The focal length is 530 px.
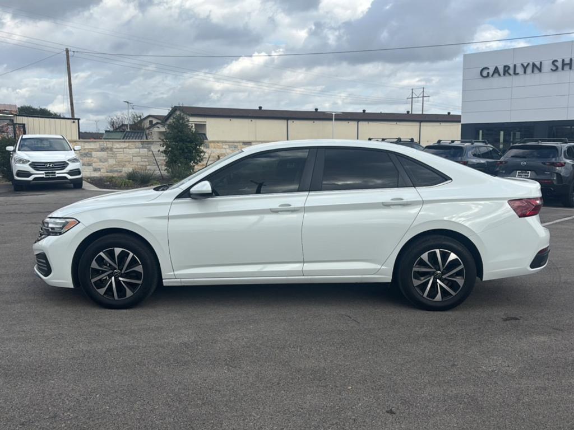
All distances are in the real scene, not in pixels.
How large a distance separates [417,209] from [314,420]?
2.60 metres

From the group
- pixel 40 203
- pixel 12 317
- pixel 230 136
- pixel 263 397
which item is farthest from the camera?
pixel 230 136

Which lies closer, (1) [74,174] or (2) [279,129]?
(1) [74,174]

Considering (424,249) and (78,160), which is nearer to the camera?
(424,249)

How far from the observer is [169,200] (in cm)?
528

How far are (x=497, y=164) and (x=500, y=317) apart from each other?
9748mm

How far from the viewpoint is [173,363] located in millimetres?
4152

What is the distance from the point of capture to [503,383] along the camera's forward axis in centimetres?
383

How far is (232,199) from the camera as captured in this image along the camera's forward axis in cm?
528

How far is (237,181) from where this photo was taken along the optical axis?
538 cm

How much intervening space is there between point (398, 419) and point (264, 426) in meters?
0.84

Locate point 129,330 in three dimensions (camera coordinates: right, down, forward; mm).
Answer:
(-1425, 1044, 4844)

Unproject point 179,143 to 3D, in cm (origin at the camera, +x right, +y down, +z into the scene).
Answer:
(-459, -308, 2284)

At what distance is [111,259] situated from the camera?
521 cm

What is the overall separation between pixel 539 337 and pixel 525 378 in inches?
36.6

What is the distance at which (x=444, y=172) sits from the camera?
17.8 ft

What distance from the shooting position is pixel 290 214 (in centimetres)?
522

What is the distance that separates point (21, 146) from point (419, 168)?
16460 mm

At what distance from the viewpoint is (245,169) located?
5.42 m

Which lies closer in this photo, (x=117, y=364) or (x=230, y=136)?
(x=117, y=364)

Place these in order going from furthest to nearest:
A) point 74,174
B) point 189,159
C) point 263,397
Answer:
point 189,159
point 74,174
point 263,397

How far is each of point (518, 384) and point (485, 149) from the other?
583 inches

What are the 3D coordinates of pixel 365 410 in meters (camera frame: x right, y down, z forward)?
(0.51, 1.26, 3.46)
